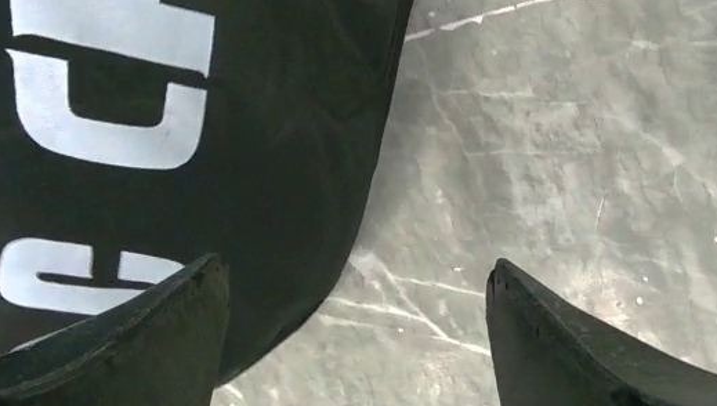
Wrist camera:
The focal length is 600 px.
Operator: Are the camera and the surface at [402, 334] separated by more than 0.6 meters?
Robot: Nope.
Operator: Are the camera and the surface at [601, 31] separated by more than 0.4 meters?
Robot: Nope.
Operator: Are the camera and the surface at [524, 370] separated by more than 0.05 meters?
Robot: Yep.
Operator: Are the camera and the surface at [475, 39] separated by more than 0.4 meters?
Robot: Nope.
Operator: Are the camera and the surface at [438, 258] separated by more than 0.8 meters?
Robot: Nope.
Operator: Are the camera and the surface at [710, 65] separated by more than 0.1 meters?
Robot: Yep.
